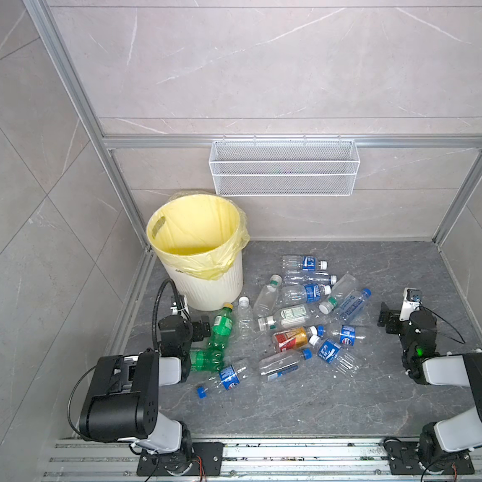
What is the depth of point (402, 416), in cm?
81.7
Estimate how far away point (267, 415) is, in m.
0.82
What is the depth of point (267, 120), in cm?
90.0
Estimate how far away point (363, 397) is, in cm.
84.8
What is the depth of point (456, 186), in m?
1.09
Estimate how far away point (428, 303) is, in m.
1.05
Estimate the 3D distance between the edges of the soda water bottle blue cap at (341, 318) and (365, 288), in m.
0.15
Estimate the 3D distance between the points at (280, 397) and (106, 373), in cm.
49.4
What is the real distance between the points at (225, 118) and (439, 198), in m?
0.79
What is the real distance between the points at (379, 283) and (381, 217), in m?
0.27
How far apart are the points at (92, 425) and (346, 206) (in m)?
0.99
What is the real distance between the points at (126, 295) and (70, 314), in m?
0.31
